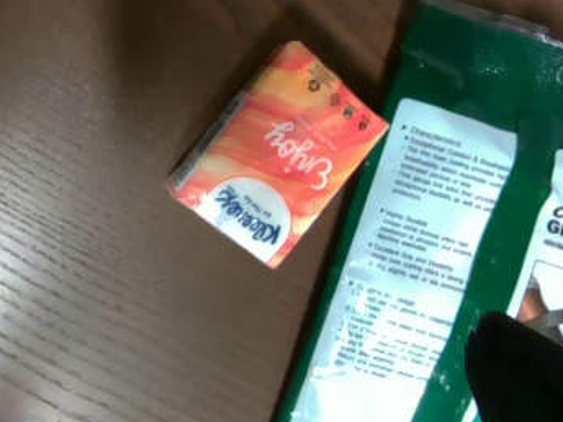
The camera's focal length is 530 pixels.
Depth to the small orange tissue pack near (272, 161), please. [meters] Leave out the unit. 0.202
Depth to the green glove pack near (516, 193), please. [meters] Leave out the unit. 0.218
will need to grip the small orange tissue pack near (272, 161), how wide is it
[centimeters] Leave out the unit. 7.3
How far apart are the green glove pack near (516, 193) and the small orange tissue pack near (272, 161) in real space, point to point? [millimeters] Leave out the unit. 105
